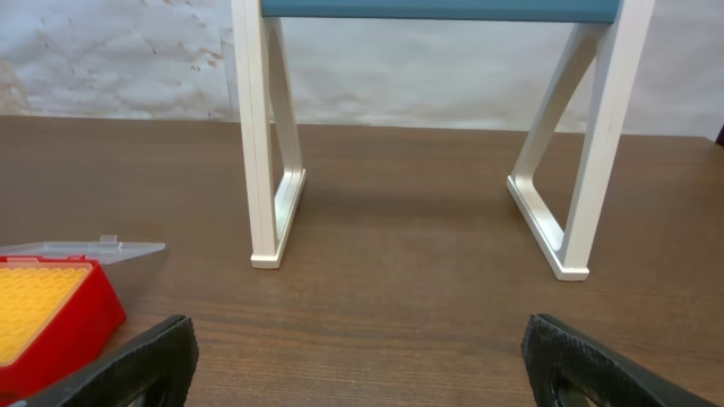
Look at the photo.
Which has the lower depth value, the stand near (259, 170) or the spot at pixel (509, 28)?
The stand near (259, 170), it seems.

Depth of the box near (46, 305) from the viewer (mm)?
That's 240 millimeters.

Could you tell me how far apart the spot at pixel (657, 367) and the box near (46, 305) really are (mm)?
Somewhere around 427 millimeters.

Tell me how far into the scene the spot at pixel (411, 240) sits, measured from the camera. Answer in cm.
Its depth is about 38.7 centimeters.

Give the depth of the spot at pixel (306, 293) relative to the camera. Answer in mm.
Depth: 327 millimeters.

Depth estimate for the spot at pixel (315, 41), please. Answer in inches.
Roughly 22.2 inches.

